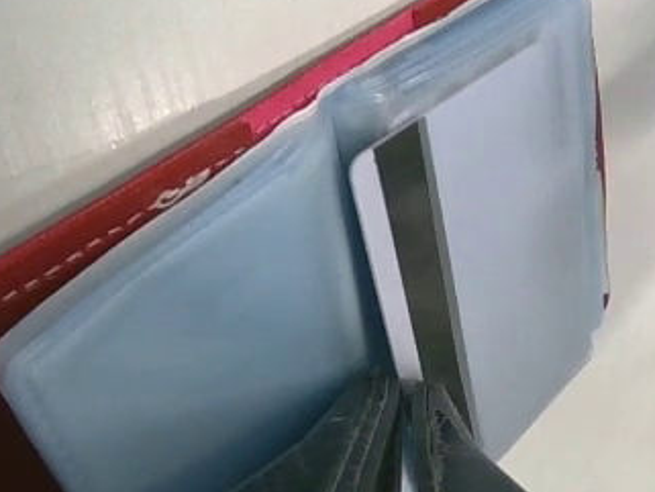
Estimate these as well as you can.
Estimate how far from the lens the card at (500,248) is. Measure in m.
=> 0.159
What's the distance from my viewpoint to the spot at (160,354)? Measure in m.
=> 0.107
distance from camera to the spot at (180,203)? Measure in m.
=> 0.107
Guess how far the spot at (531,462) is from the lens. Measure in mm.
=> 222
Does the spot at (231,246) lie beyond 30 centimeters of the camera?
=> No
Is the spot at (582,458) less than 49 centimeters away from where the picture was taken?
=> Yes
